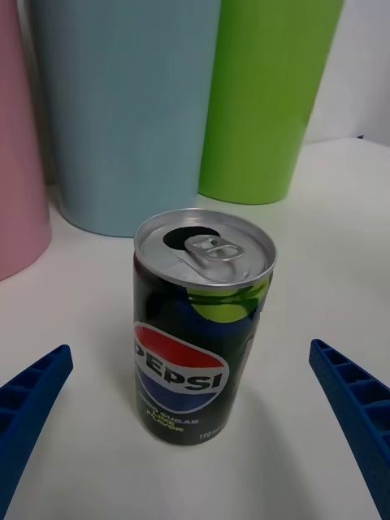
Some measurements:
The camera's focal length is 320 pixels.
Input: Give an estimate of the overall length of the can. Use a full sentence.
Output: Along its longest axis, the can measures 110 millimeters.
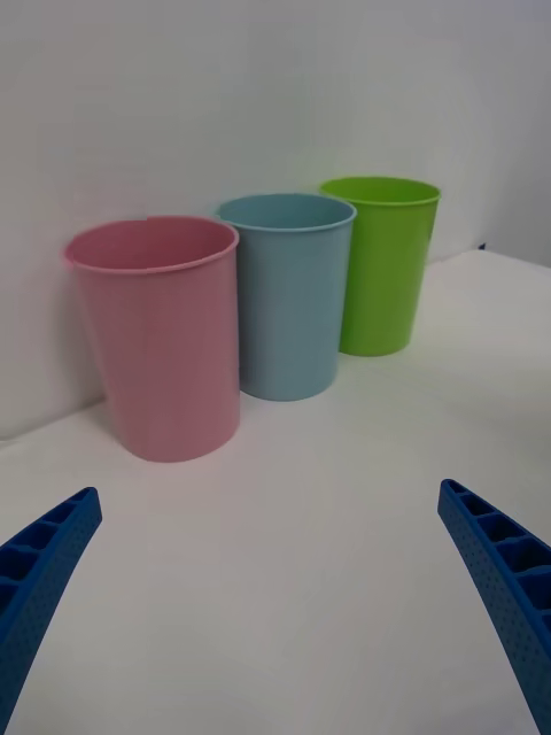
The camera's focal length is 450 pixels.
Input: Give an estimate of the overall length of the pink bin. Use a full sentence.
Output: Along its longest axis, the pink bin measures 267 millimeters.
